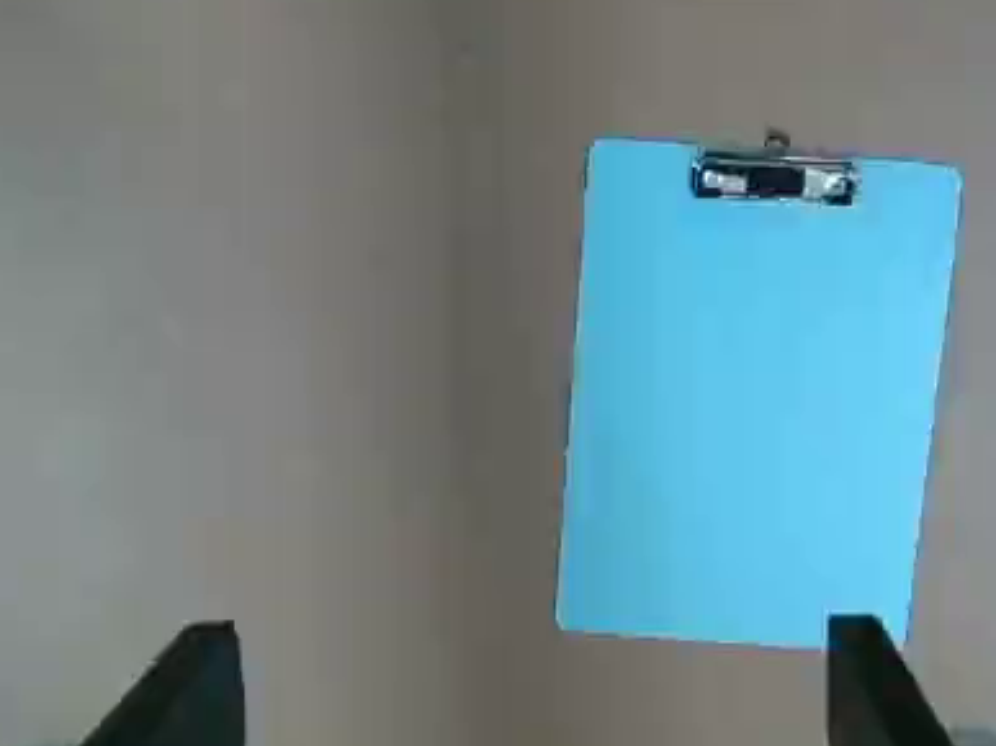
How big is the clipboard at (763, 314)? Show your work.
True span ≈ 32.0 cm
Edges: (740, 641), (776, 133)
Apparent span = √((776 - 740)² + (641 - 133)²) = 509 px
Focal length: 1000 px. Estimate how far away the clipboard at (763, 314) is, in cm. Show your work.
Distance = focal length · true span / apparent span = 1000 · 32.0 / 509 = 62.9 cm
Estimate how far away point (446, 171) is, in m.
0.592
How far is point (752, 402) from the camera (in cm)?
61.2
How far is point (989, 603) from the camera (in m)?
0.625
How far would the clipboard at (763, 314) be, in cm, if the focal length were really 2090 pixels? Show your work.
Distance = focal length · true span / apparent span = 2090 · 32.0 / 509 = 131.4 cm
